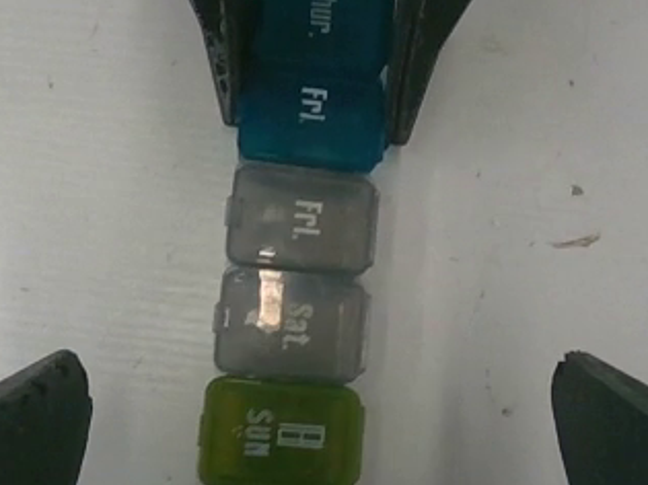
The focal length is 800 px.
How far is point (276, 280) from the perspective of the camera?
0.689ft

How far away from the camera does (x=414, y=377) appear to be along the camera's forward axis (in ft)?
0.765

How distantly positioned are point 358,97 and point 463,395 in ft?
0.299

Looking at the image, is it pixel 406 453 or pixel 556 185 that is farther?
pixel 556 185

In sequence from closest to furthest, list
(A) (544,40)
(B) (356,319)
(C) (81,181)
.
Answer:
(B) (356,319) < (C) (81,181) < (A) (544,40)

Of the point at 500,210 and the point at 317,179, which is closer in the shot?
the point at 317,179

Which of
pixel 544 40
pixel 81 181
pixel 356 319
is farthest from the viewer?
pixel 544 40

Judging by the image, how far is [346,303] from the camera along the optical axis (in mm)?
211

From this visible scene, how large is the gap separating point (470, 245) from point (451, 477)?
0.069 m

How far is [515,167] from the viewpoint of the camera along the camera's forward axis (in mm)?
249

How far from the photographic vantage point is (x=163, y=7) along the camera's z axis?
0.806 feet

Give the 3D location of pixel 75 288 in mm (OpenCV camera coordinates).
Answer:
(-70, 13, 226)

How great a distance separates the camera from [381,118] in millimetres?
222

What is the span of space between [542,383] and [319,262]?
0.080 meters

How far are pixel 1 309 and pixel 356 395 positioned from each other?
0.102m

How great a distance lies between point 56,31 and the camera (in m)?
0.240

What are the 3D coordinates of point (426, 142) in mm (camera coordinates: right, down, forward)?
(32, -30, 248)

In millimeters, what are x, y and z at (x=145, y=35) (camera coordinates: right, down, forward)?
(-54, -62, 243)

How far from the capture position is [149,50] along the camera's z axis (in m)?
0.242

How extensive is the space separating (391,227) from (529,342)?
0.054 metres

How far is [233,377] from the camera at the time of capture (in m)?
0.206

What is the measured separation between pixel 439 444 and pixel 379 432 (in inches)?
0.71

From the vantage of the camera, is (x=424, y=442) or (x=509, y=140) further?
(x=509, y=140)
